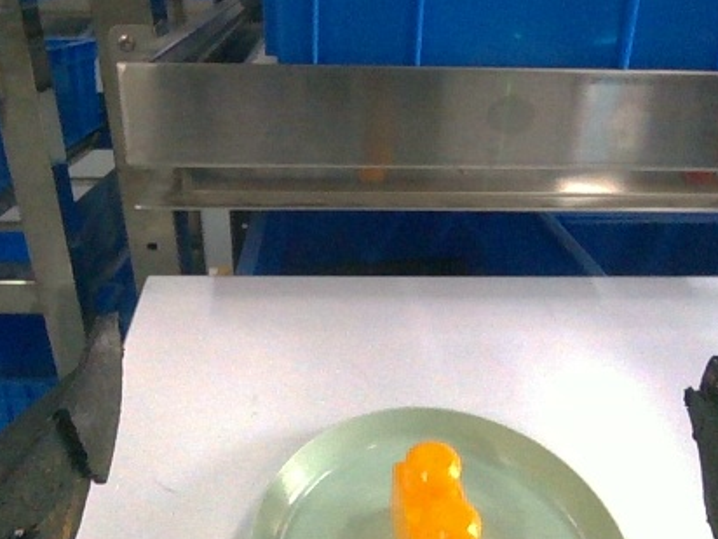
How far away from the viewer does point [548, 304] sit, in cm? 54.2
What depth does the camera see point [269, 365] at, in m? 0.474
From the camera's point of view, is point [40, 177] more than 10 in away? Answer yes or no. Yes
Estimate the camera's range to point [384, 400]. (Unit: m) 0.449
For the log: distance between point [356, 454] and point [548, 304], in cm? 21.6
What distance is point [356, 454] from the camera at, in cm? 40.3
